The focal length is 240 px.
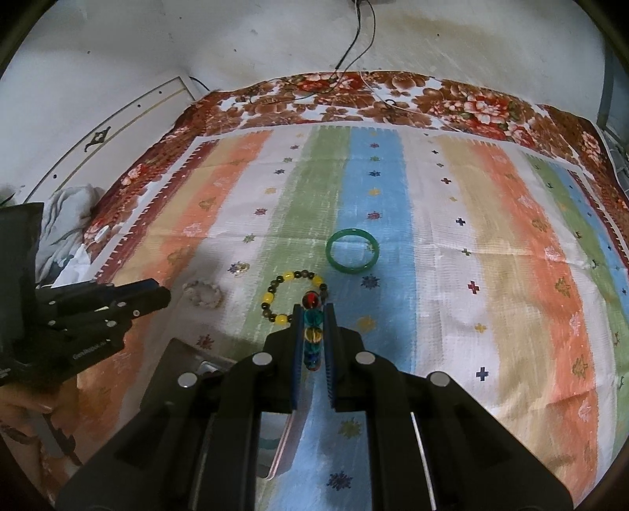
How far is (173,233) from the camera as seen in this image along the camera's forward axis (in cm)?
41.3

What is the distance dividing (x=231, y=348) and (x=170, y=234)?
0.926ft

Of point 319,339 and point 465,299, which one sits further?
point 465,299

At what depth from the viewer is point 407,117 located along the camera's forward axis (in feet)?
1.982

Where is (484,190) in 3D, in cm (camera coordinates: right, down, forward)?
(33.0, -12.5, 37.4)

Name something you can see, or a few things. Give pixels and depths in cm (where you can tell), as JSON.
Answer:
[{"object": "multicoloured bead bracelet", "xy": [313, 334]}, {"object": "box", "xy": [168, 359], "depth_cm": 19.7}]

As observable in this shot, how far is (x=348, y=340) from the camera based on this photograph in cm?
8.9

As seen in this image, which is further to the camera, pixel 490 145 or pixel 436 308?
pixel 490 145

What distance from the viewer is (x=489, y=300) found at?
249 mm

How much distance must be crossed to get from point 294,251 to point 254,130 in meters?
0.514

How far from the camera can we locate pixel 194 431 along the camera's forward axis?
0.047m

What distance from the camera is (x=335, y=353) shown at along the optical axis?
0.262 ft

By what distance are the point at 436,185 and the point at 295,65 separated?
2.880ft

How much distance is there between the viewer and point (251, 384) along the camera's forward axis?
2.42 inches

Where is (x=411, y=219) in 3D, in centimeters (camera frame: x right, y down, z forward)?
(14.9, -5.3, 35.1)

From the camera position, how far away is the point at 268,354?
0.250 ft

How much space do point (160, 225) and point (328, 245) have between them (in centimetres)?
36.3

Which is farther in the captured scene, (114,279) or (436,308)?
(114,279)
